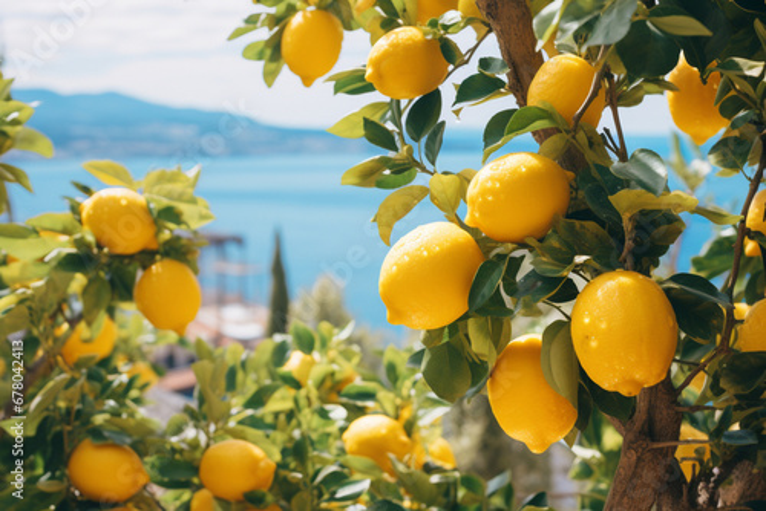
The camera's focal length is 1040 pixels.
1. What's the depth to the lemon near [624, 331]? Report lengths in cm. Roughly is fine.
69 cm.
2. At what distance from the camera does the lemon stem near [616, 115] appear? Report lengths in cm. Roughly is fine.
79 cm.
3. Is point [164, 317] more in the foreground than point [628, 52]?
No.
